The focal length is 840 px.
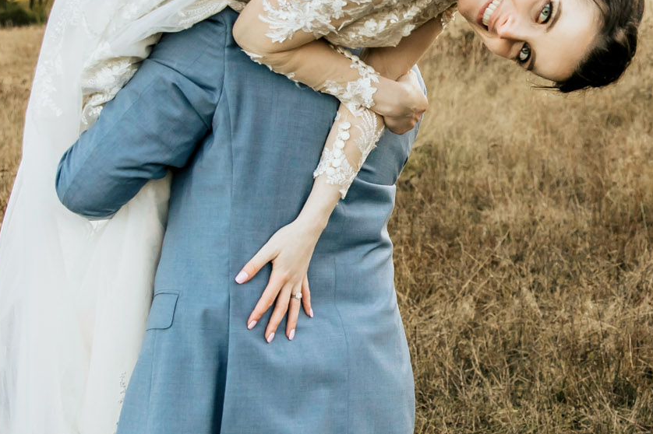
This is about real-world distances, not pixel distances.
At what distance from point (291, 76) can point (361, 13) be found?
13 centimetres

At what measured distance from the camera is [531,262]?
4400 millimetres

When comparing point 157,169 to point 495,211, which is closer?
point 157,169

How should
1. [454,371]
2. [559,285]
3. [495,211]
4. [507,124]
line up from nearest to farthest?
[454,371]
[559,285]
[495,211]
[507,124]

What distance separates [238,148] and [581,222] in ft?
12.9

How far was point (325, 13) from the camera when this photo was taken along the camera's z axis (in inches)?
43.9

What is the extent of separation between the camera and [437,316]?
386cm

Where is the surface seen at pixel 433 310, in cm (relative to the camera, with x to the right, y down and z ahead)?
(51, 43, 391)

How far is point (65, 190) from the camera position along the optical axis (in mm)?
1262

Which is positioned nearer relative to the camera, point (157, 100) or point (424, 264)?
point (157, 100)

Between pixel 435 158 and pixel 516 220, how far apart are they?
4.77 ft

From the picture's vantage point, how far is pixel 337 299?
128 cm

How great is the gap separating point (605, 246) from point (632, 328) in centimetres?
94

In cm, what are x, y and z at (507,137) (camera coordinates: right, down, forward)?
(141, -62, 636)

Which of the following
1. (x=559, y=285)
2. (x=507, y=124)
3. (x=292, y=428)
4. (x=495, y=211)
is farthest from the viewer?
(x=507, y=124)

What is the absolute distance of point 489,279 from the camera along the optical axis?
4.20 m

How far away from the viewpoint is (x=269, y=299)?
3.86 ft

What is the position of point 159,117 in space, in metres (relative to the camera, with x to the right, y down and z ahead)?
(-0.23, -0.14, 1.17)

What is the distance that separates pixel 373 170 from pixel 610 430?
236 centimetres

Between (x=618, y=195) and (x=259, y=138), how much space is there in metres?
4.33

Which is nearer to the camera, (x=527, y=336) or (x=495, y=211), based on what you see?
(x=527, y=336)

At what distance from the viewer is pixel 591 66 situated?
4.44ft

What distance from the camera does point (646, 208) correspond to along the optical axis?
4.96 m
